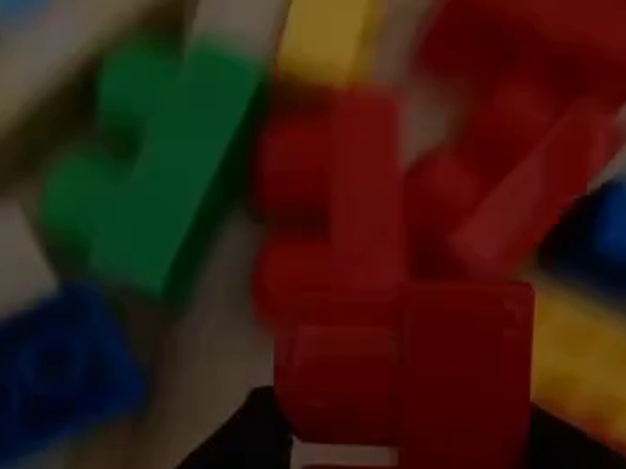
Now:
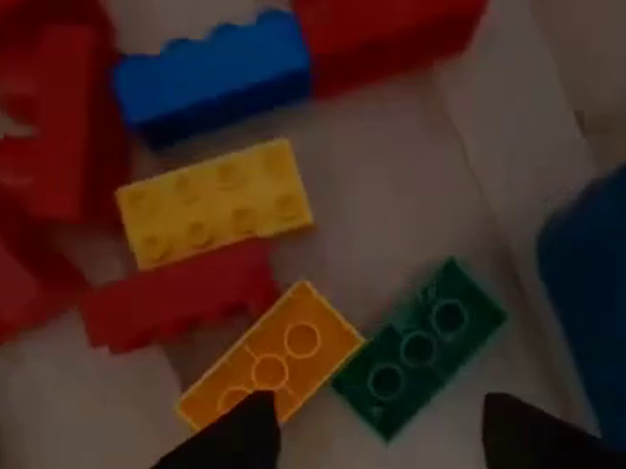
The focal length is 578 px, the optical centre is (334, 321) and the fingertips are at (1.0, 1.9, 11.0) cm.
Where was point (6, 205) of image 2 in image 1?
[428, 212]
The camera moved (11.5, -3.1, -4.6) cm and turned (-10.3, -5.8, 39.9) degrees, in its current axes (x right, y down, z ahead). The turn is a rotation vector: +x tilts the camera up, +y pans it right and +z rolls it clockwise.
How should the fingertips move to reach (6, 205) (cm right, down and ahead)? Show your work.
In image 1: (428, 212)
Lens distortion: small
Without the rotation = (428, 212) rotated by (10.3, 5.8, -39.9) degrees = (356, 46)
Disparity in x = 356 - 6 = 350 px
Pixels from centre = 356 - 334 = 22 px
Depth = (focal length * move right - pixels from centre * move ahead) / disparity = (578 * 11.5 - 22 * (-4.6)) / 350 = (6647 - (-101.2)) / 350 = 6748.2 / 350 = 19.3 cm
Right of the camera ~ -11.1 cm
Down from the camera ~ -3.9 cm
From the fingertips = (right, down, depth) - fingertips = (-11.1, -3.9, 19.3) - (1.0, 1.9, 11.0) = (-12.1, -5.8, 8.3) cm
Between the fingers? no
